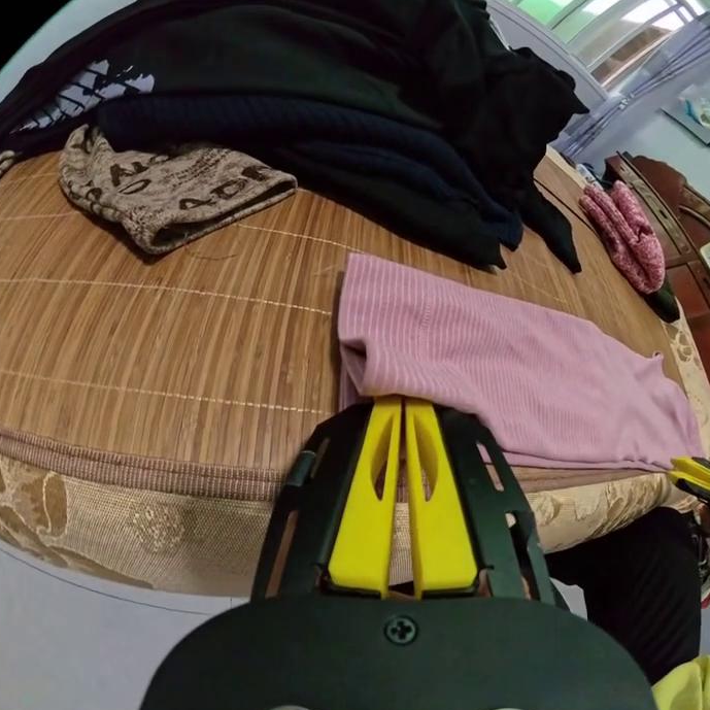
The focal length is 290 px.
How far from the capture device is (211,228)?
259 mm

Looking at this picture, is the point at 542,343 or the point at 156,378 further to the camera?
the point at 542,343

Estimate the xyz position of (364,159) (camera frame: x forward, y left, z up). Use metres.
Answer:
(0.313, -0.003, 0.236)

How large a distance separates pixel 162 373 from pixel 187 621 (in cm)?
89.0

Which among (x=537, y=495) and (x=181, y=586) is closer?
(x=181, y=586)

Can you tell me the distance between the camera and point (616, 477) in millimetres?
315

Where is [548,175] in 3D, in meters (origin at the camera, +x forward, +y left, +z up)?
(0.971, -0.793, 0.828)

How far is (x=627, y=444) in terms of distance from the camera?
0.316 metres

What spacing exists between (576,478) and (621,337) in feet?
1.815

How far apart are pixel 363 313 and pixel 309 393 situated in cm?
7.9

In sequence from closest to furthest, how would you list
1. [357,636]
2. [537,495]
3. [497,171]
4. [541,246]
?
1. [357,636]
2. [537,495]
3. [497,171]
4. [541,246]

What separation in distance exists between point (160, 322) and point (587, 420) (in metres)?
0.483

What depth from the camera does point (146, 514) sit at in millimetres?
151

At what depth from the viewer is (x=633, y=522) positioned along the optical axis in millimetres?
425

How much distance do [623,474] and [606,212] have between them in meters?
1.127

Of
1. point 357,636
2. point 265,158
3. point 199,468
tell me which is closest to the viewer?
point 357,636

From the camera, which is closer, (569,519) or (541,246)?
(569,519)

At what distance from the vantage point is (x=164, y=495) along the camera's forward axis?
15.7 cm

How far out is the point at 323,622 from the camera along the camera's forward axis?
4.1 cm

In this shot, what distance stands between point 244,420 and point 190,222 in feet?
0.620

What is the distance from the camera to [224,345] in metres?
0.215

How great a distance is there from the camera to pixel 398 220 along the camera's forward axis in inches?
13.41

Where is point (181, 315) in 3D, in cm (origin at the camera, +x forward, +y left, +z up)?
(21.5, 13.9, 3.5)
